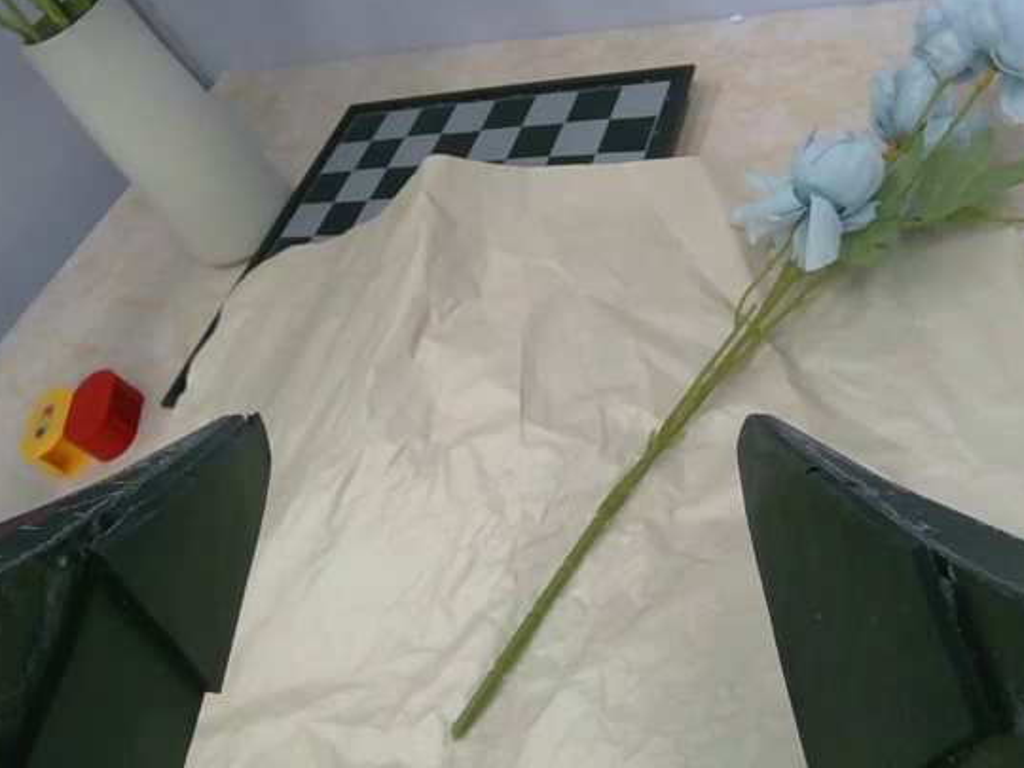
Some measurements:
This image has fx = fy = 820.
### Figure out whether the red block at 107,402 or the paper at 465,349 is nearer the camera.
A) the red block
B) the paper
B

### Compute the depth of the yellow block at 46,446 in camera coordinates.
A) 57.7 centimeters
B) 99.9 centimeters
A

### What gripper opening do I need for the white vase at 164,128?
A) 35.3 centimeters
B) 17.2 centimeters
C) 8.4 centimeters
C

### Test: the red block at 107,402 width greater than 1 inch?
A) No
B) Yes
B

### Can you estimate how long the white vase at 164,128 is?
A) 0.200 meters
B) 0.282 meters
A

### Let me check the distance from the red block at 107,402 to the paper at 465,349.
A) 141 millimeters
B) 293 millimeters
B

